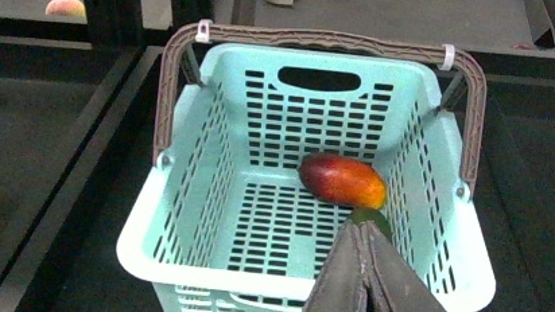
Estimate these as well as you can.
Turning the camera which way, right or left, would succeed in moving the basket at (457, 270) toward the centre of the frame?
(A) right
(B) left
A
Does the right half of the photo contain less or more of the basket at (457, 270) than the left half?
(A) more
(B) less
A
